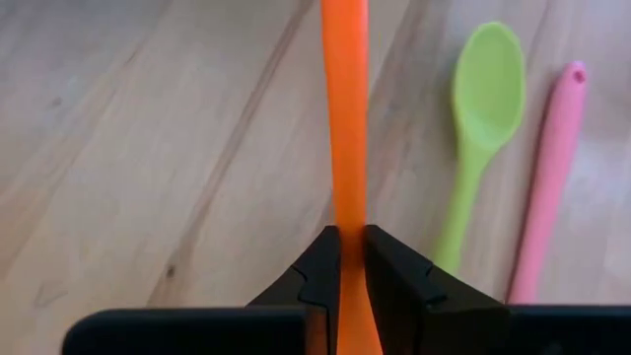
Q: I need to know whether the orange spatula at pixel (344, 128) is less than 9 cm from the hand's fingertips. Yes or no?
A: yes
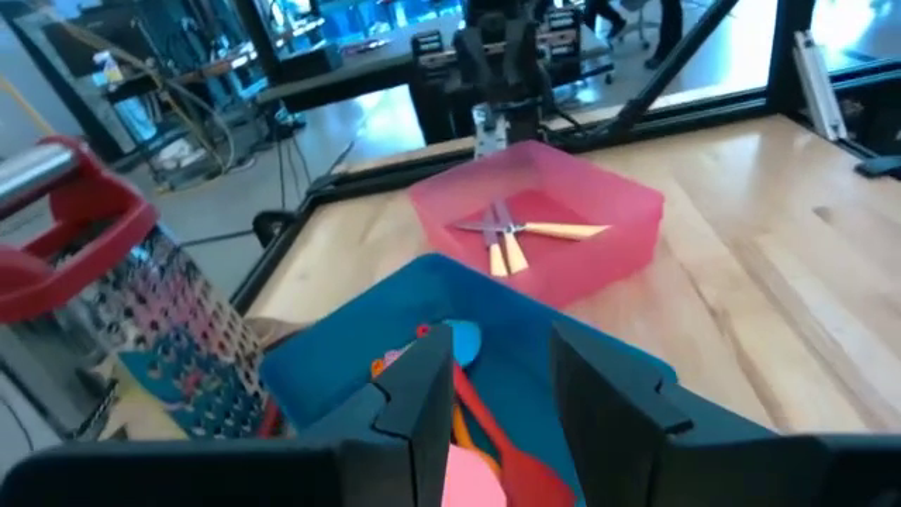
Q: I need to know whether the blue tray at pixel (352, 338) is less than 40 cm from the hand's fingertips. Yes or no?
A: yes
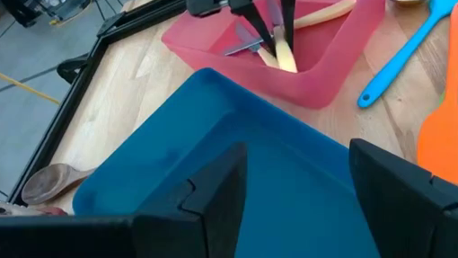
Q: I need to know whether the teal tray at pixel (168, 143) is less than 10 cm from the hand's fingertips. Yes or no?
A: no
